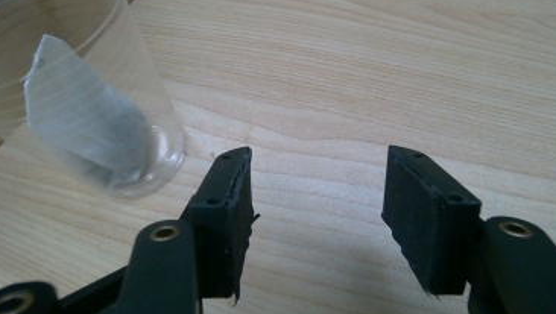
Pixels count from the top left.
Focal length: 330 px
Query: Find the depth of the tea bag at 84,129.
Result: 12 centimeters
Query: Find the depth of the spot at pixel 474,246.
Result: 7 centimeters
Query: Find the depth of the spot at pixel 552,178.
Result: 13 centimeters
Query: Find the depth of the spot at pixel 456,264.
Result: 7 centimeters
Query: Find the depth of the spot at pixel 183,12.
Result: 21 centimeters
